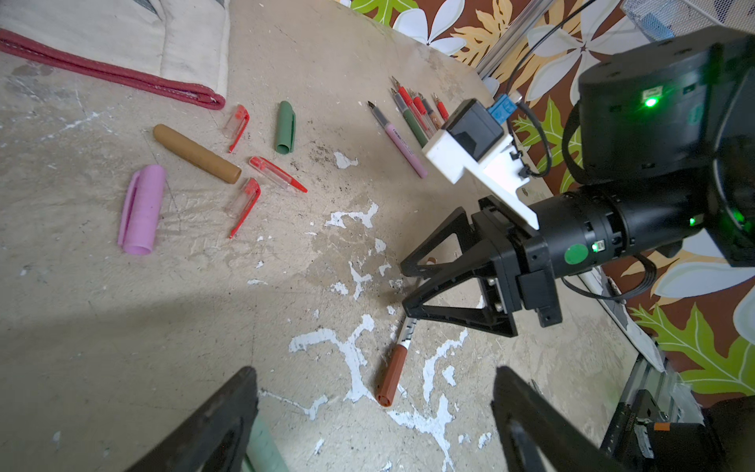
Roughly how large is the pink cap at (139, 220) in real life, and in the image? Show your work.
Physical size: about 5.6 cm
Opposite edges: (133, 254), (150, 165)
Apparent size = sqrt((150 - 133)^2 + (254 - 165)^2) = 91 px
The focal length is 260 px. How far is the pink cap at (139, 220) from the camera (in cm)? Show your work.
Distance from the camera = focal length * physical size / apparent size = 260 * 5.6 / 91 = 16.0 cm
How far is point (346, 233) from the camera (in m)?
0.248
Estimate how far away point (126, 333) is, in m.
0.142
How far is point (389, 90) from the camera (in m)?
0.411
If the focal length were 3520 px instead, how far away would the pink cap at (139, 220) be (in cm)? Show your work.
Distance from the camera = focal length * physical size / apparent size = 3520 * 5.6 / 91 = 216.6 cm
